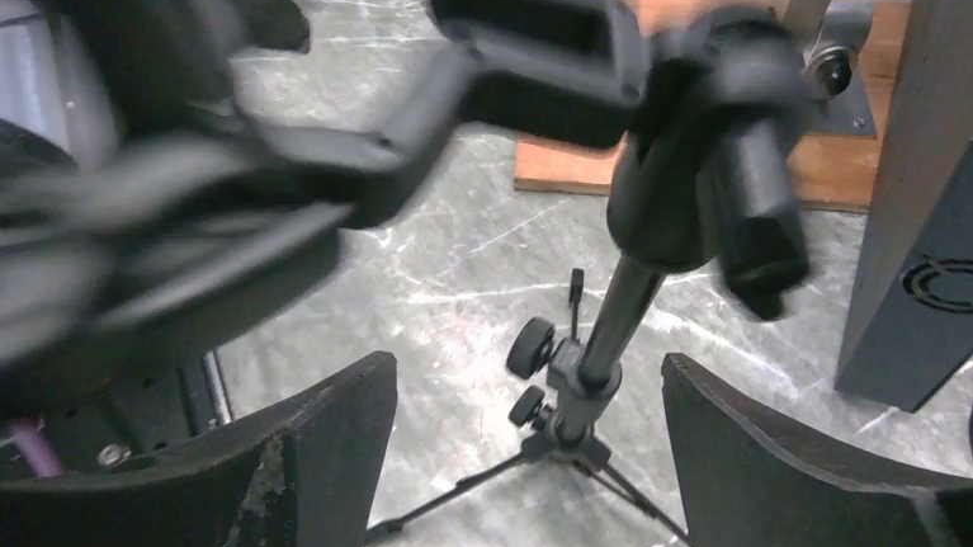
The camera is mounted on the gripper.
**Question:** How far are the tips of the gripper jaws from the wooden board at [835, 160]? Answer in mm.
**Answer:** About 356 millimeters

